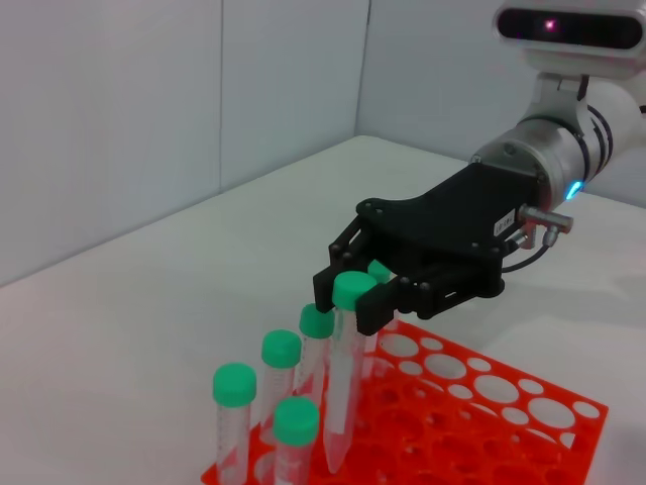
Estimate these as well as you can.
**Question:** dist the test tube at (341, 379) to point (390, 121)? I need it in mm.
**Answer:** 774 mm

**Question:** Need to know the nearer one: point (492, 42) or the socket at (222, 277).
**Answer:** socket not found

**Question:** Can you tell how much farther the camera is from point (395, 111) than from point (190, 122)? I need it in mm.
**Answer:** 340 mm

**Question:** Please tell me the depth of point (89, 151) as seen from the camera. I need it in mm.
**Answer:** 582 mm

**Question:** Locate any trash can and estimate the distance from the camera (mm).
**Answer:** no trash can in view

